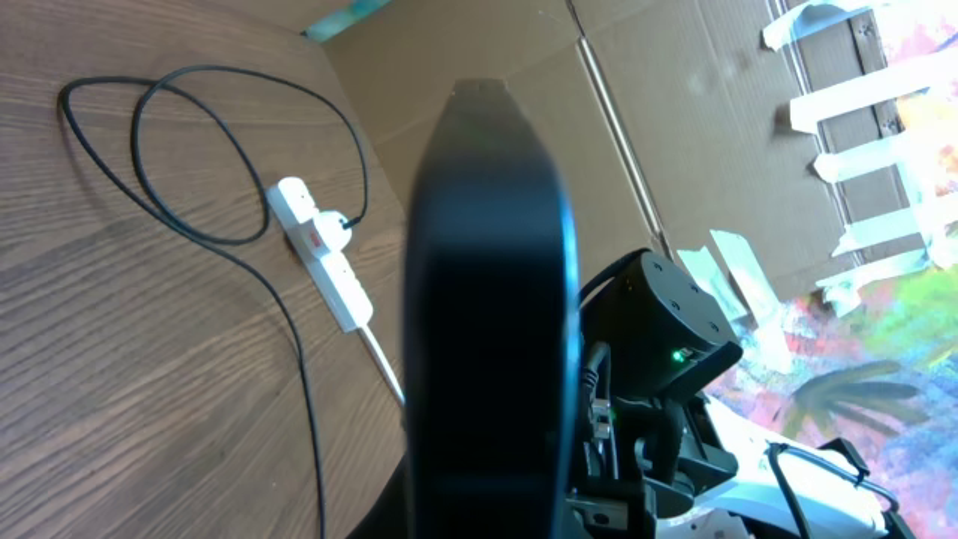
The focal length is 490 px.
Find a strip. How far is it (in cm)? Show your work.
Position in the image: (704, 268)
Edge pixels: (692, 250), (736, 319)
Size in the image = √((736 - 692)² + (319 - 250)²) = 82 px
Actual size ≈ 16.6 cm
Depth = focal length · actual size / size in the image = 490 · 16.6 / 82 = 99.2 cm
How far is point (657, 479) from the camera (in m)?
0.253
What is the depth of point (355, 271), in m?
0.715
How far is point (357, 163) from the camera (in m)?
0.863
